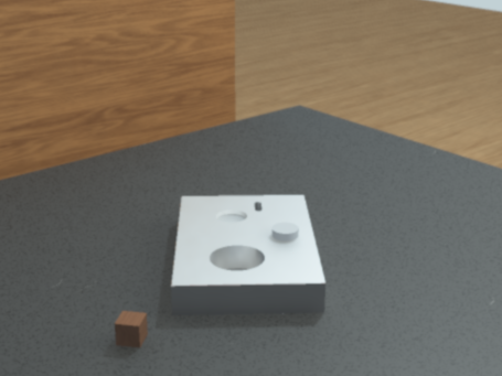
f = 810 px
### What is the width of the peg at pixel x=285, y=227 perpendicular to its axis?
2.5cm

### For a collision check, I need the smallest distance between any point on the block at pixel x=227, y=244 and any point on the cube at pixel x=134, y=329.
3.3cm

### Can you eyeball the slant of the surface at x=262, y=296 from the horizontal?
90°

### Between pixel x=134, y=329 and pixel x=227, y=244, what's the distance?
14.0cm

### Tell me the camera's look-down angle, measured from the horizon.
22°

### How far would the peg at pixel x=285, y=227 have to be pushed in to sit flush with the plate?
0.7cm

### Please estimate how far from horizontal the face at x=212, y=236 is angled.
0°

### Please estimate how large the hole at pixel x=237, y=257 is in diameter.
4.8cm

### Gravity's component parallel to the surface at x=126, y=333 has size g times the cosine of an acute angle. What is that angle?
0°

